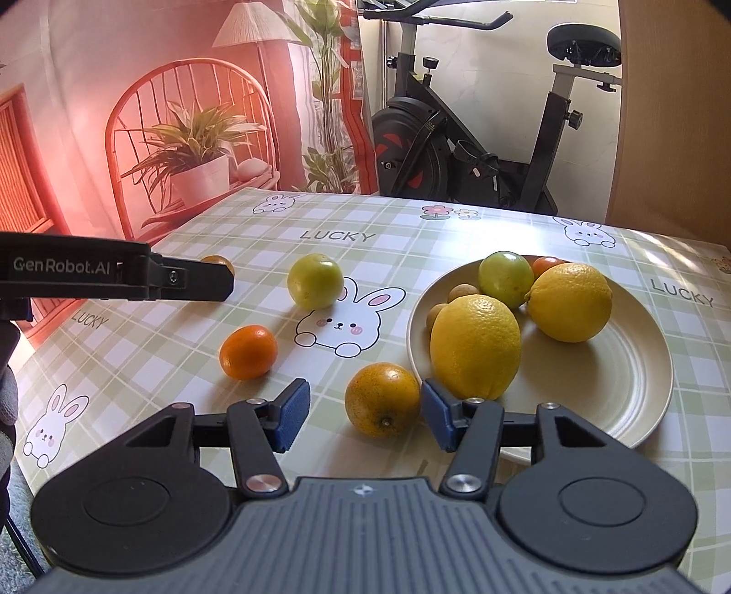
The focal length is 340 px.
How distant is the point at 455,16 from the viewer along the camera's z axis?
92.6 centimetres

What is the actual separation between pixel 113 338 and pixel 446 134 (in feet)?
3.566

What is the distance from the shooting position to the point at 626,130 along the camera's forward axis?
36.7cm

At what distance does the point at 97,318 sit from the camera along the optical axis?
0.323 meters

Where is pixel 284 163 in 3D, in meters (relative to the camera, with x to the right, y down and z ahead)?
(-0.202, -0.352, 0.802)

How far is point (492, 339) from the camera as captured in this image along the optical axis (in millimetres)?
168

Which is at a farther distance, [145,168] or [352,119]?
[352,119]

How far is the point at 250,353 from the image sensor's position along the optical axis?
0.218 meters

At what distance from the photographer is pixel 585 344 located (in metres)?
0.208

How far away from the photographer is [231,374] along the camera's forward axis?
21.9cm

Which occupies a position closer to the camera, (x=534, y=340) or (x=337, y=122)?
(x=534, y=340)

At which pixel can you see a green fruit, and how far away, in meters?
(506, 279), 0.228 meters

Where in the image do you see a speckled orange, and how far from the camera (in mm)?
(382, 399), 172 mm

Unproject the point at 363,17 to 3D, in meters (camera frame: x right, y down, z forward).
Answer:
(0.000, -0.850, 0.756)

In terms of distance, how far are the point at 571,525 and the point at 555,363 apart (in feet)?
0.615

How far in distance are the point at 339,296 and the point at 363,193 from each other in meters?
0.971

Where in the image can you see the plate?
(640, 389)

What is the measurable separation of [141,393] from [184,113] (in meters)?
0.595

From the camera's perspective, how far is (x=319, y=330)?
0.879 ft

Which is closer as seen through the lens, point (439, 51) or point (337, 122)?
point (337, 122)
